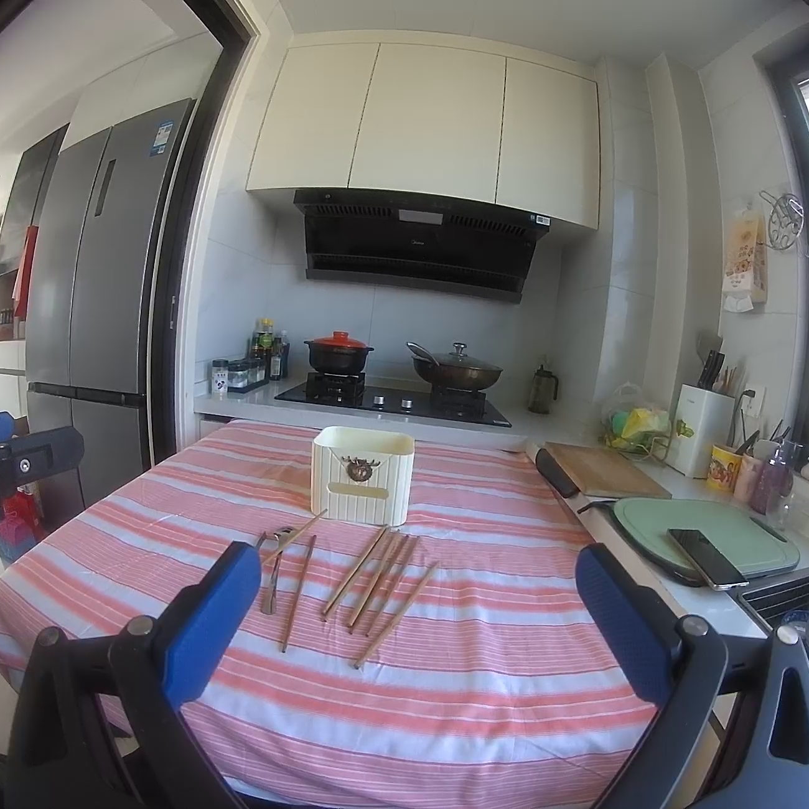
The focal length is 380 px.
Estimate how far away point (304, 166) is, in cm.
106.0
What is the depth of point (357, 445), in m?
0.698
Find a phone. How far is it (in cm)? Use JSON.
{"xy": [715, 569], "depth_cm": 37.9}
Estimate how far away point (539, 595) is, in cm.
46.6
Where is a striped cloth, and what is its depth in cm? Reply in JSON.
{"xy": [497, 697], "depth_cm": 29.4}
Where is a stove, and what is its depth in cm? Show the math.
Position in the image: (321, 389)
Opposite edges: (300, 384), (495, 408)
Span in the image = √((495 - 300)² + (408 - 384)²) = 196 px
Physical span ≈ 71.7 cm
Depth = focal length · physical span / span in the image = 380 · 71.7 / 196 = 139.0 cm
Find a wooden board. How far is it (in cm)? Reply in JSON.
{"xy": [601, 473], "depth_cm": 76.7}
